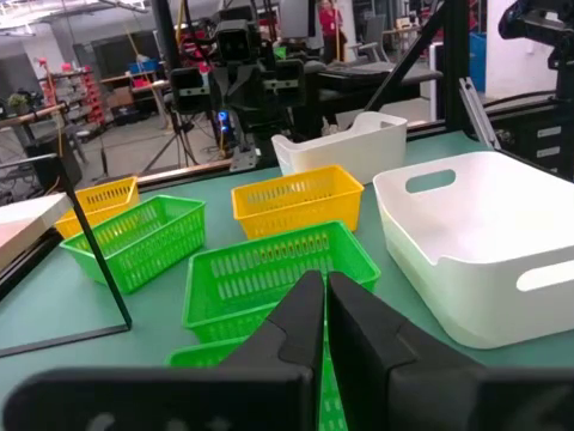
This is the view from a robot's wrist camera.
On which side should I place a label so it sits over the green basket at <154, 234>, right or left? left
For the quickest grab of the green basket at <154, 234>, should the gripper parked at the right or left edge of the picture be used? left
